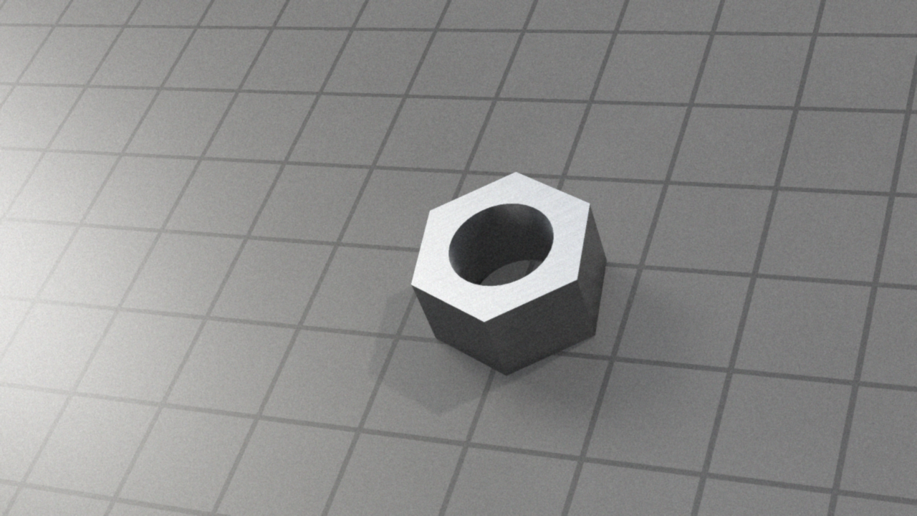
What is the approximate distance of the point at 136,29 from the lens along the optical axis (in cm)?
47.3

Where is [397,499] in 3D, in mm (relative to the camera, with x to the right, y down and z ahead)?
(-13, 52, 332)

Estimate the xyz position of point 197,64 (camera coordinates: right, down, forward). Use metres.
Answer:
(-0.078, -0.058, 0.453)

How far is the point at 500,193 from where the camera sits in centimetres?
35.5

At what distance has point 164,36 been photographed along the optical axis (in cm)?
46.7

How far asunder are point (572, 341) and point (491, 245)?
3.3 centimetres

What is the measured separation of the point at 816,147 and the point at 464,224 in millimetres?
88

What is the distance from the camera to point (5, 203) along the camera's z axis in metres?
0.434

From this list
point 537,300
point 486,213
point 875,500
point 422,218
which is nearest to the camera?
point 875,500

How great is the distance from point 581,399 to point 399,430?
0.042 metres

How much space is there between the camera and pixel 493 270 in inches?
14.45

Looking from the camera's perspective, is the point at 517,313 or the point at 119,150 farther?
the point at 119,150

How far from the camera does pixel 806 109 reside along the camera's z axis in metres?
0.375

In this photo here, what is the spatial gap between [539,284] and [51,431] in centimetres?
12.9

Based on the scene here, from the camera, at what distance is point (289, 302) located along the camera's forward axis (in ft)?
1.243

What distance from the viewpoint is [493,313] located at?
13.05 inches

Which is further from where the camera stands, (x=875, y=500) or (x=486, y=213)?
(x=486, y=213)
